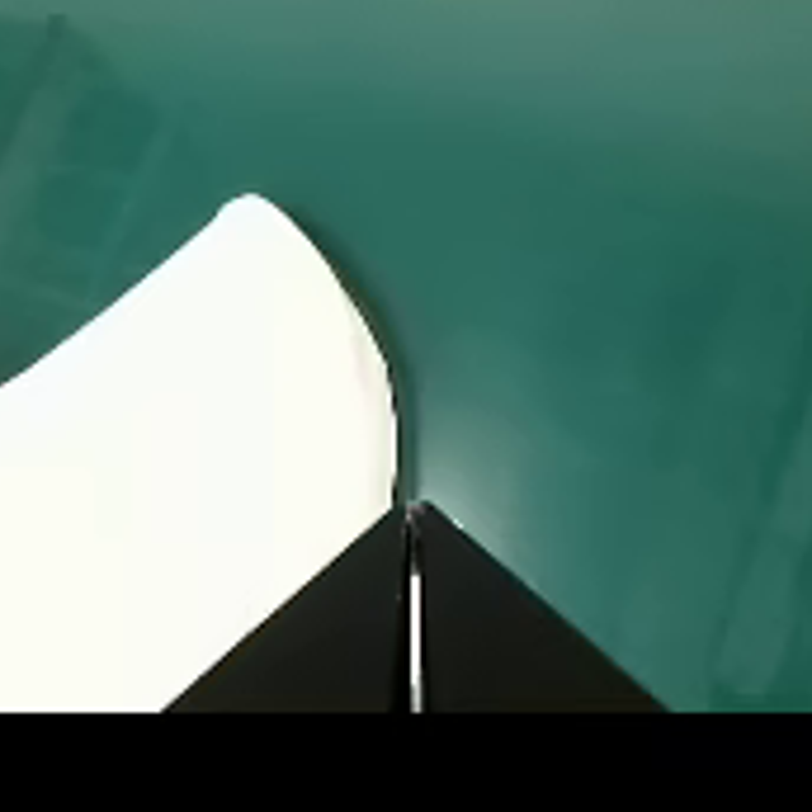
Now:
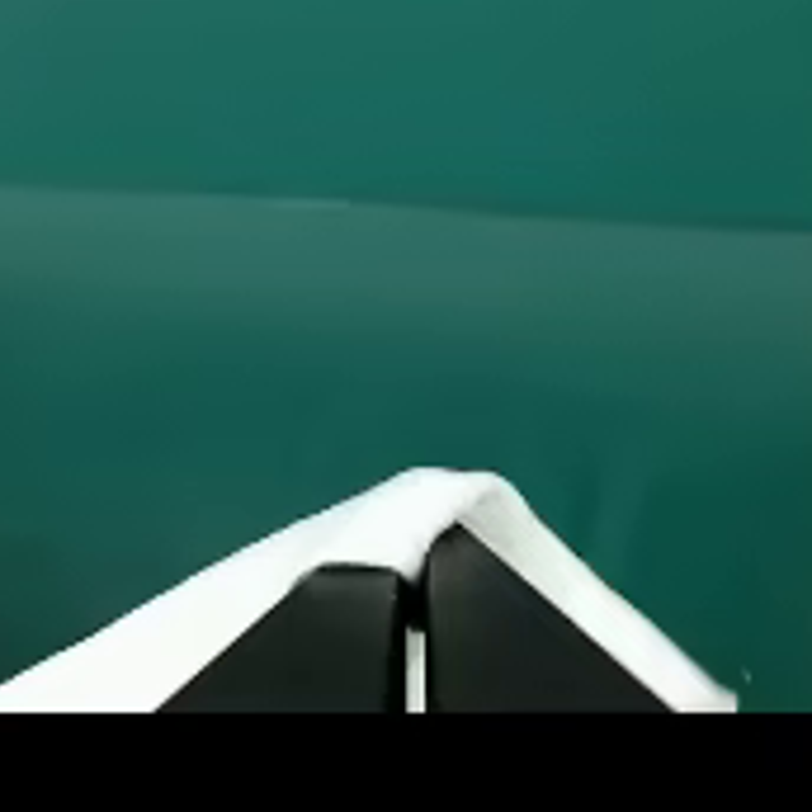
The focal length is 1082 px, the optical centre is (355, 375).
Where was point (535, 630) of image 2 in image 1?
on the gripper
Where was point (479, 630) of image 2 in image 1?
on the gripper
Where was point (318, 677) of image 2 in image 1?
on the gripper
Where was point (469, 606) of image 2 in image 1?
on the gripper
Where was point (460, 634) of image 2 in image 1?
on the gripper
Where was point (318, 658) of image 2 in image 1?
on the gripper
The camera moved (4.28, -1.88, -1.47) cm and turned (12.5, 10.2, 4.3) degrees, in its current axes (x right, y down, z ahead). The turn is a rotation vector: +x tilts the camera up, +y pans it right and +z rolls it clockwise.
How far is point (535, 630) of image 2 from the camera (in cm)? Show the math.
In image 1: it moves with the camera, so can't triangulate
Estimated depth: about 12.1 cm
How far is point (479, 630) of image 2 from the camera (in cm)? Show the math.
In image 1: it moves with the camera, so can't triangulate
Estimated depth: about 12.3 cm
